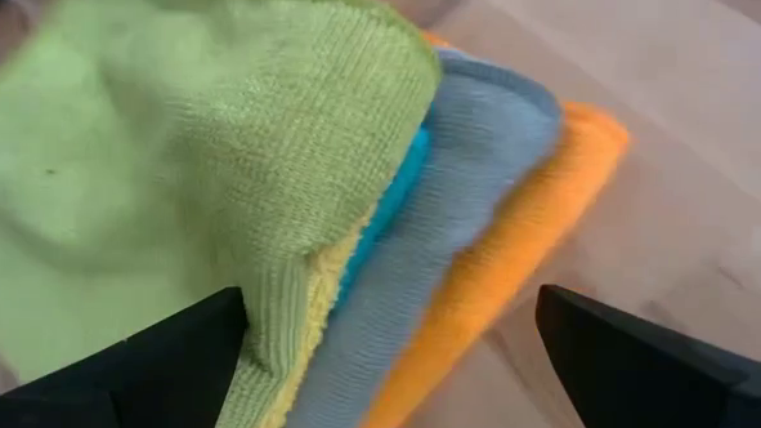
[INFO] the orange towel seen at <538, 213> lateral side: right
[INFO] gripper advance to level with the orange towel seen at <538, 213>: 2.4 cm
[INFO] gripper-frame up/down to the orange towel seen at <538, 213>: up by 1.7 cm
